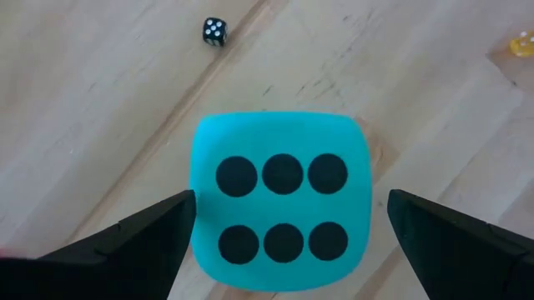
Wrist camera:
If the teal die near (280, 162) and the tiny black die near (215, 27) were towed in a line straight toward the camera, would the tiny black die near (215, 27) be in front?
no
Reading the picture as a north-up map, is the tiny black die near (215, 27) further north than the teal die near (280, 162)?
yes
